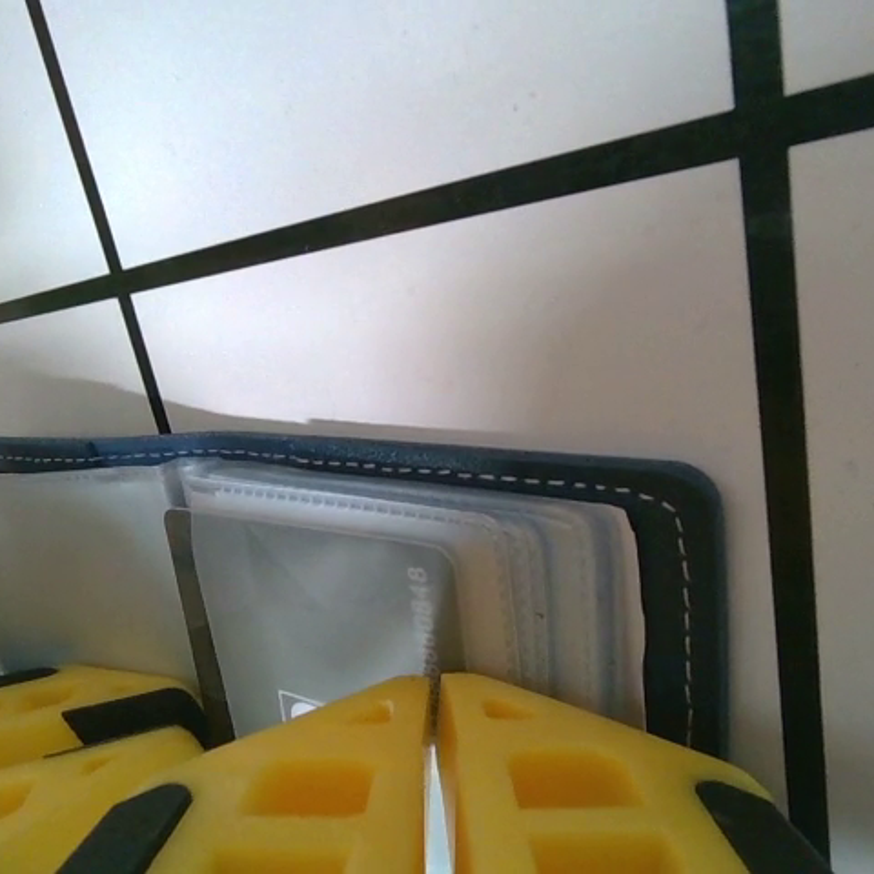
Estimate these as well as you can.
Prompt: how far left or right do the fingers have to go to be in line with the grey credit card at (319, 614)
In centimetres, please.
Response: 1.7 cm left

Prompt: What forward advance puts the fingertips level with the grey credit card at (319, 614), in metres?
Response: 0.013 m

